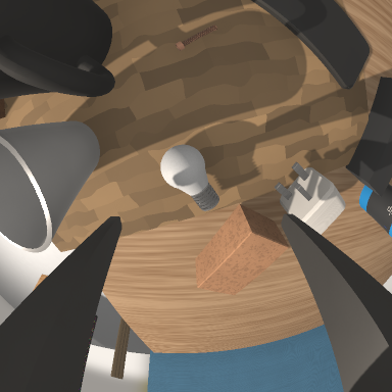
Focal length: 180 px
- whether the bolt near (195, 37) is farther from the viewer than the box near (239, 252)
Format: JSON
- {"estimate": false}
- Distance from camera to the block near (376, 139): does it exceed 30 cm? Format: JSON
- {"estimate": false}
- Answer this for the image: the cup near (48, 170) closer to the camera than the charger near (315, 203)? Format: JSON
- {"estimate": true}
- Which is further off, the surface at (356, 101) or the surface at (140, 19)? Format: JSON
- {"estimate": "surface at (356, 101)"}
